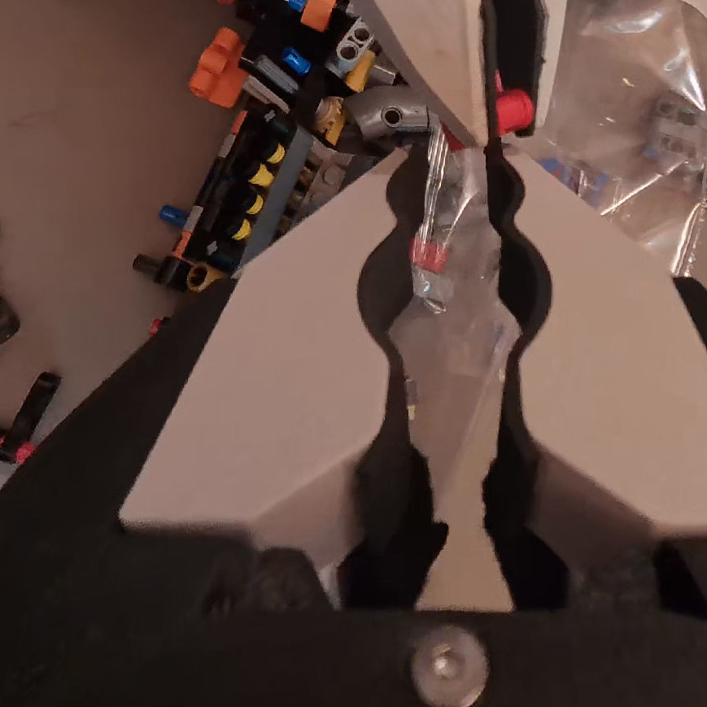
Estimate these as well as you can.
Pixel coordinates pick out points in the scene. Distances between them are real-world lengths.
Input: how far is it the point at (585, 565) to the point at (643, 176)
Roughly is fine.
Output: 17 cm.
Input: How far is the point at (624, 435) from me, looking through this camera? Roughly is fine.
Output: 7 cm.
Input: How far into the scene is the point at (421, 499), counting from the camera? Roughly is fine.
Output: 21 cm.
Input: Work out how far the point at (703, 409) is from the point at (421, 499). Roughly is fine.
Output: 15 cm.
